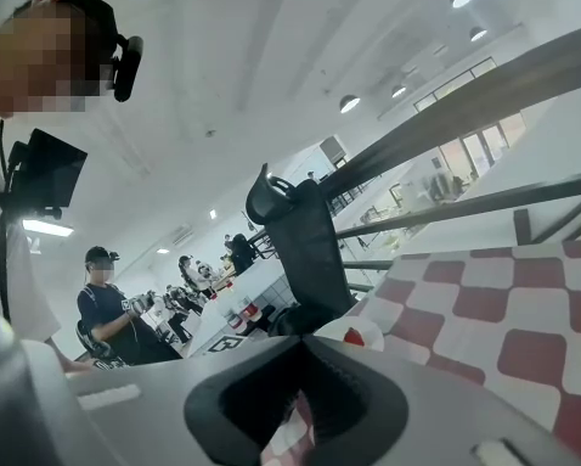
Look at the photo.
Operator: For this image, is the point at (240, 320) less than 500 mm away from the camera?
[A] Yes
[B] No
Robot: [B] No
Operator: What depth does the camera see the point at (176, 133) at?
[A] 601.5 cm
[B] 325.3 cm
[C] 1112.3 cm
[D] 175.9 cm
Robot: [B] 325.3 cm
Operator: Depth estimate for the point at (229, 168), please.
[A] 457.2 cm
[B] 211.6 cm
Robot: [A] 457.2 cm
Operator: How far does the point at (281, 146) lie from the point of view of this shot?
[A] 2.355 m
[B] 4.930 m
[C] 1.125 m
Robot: [B] 4.930 m
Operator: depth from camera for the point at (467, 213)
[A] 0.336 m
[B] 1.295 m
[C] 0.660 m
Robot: [A] 0.336 m
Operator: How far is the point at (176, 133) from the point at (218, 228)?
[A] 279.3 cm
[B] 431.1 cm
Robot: [A] 279.3 cm
